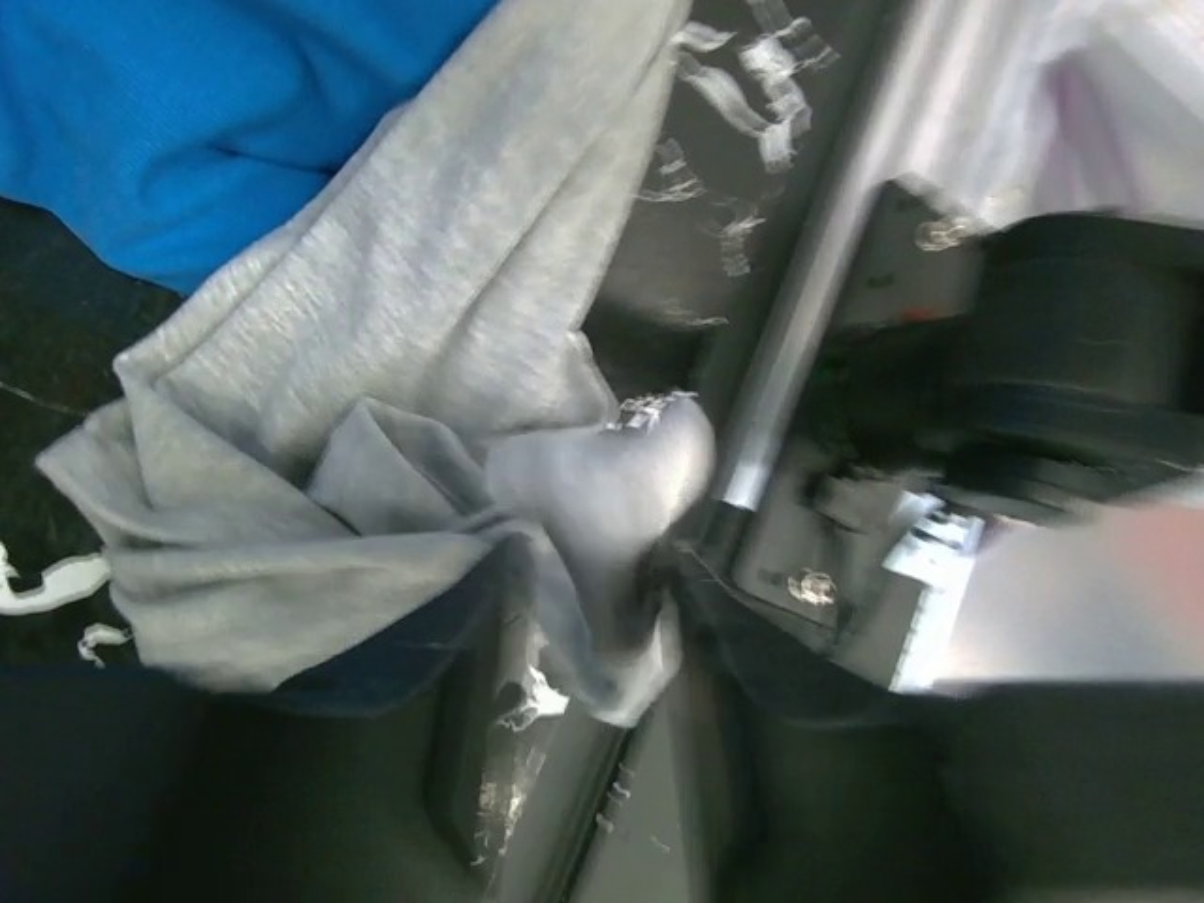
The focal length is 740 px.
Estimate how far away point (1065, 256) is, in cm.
20.1
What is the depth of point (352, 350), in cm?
22.6
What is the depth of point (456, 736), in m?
0.08
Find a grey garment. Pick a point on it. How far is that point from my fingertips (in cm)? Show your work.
Where the fingertips would meet: pixel (595, 553), depth ≈ 14.9 cm
Grey garment: pixel (283, 493), depth ≈ 22.1 cm
Ahead = object depth − fingertip depth = 22.1 − 14.9 = 7.2 cm
Right of the fingertips ≈ -9.6 cm
Down from the fingertips ≈ -0.9 cm
Straight-line distance = √(ahead² + right² + down²) = √(7.2² + (-9.6)² + (-0.9)²) = 12.0 cm
